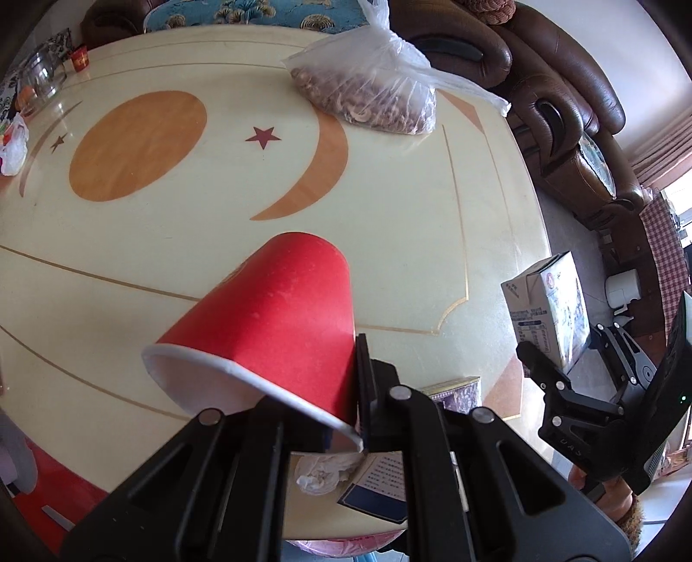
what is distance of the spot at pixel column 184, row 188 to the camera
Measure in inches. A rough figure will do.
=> 8
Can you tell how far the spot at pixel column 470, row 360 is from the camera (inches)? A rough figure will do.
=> 10
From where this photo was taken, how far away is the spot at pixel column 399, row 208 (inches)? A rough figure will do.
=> 11
